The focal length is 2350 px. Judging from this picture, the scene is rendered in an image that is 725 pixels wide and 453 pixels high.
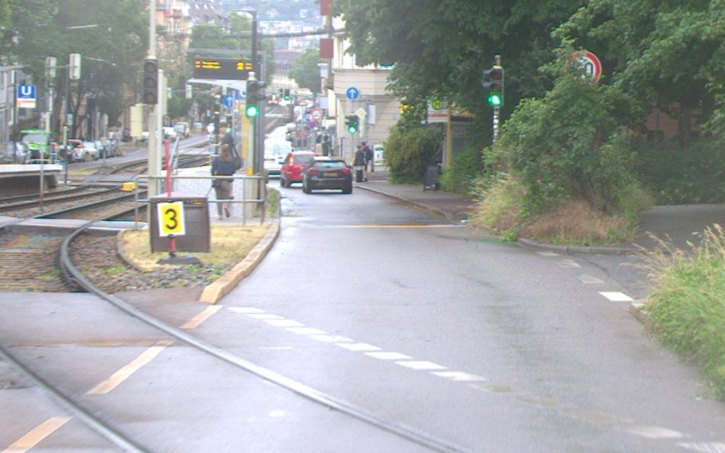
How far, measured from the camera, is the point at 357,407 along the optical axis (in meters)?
12.5

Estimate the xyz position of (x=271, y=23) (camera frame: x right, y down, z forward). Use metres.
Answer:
(-2.65, -5.85, 68.04)

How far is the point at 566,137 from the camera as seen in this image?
3417 centimetres

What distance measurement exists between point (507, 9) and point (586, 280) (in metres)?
29.2

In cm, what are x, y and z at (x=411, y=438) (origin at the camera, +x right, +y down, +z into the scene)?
(23, 101, 1130)

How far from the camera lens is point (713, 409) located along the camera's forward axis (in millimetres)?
12974

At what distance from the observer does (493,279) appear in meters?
24.0

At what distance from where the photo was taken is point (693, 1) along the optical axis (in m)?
34.6

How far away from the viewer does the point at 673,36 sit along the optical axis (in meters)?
29.7

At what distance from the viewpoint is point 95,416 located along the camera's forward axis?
10.9 m

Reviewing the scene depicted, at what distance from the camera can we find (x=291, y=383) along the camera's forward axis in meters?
13.5

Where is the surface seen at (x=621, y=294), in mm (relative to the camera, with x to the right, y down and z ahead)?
(2444, 636, 22176)

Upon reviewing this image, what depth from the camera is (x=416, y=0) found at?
54.5 metres

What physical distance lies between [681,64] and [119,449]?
82.9 ft

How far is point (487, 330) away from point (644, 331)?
1.24m
